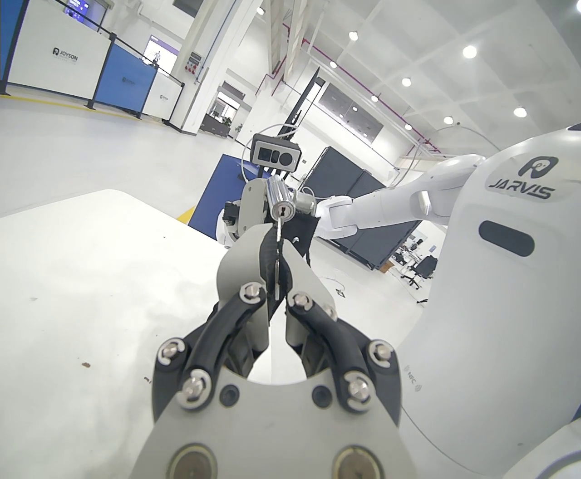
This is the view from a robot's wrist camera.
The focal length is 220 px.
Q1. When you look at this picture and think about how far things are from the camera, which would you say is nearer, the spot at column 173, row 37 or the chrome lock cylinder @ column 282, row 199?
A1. chrome lock cylinder @ column 282, row 199

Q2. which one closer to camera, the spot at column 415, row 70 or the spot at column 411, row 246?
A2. spot at column 415, row 70

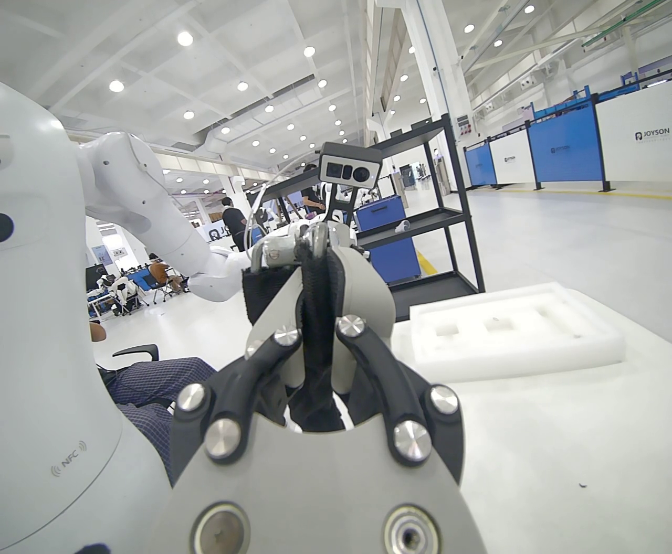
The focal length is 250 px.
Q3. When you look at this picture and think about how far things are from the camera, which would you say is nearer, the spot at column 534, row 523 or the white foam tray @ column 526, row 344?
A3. spot at column 534, row 523

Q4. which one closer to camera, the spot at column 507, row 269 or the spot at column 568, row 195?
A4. spot at column 507, row 269

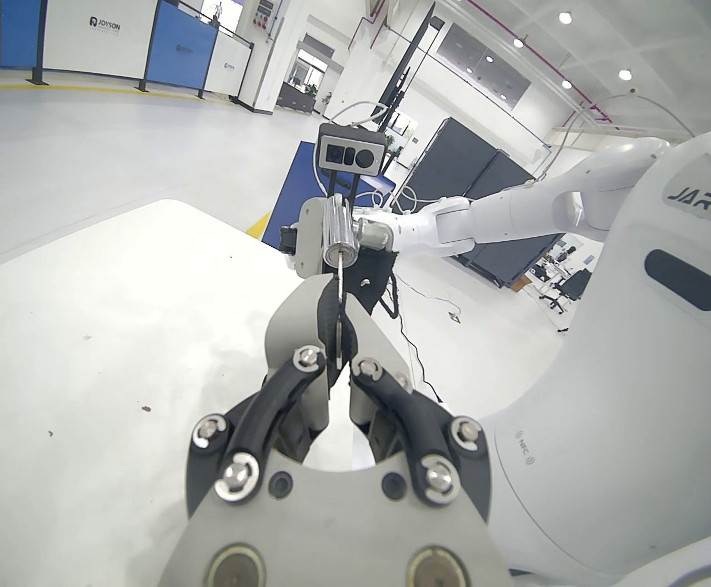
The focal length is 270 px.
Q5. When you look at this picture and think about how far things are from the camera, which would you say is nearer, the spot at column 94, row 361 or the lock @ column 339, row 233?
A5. lock @ column 339, row 233

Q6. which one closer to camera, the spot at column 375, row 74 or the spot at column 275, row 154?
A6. spot at column 275, row 154

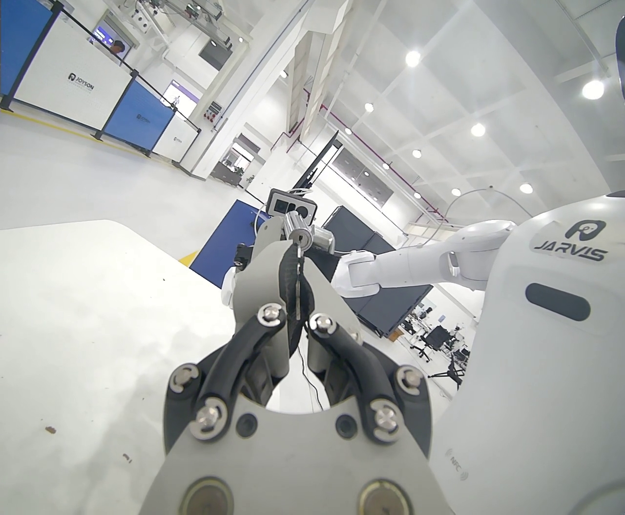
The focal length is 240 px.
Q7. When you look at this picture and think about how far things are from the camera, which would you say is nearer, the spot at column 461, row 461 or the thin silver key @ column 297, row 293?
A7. thin silver key @ column 297, row 293

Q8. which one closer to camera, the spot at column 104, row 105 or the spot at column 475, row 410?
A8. spot at column 475, row 410

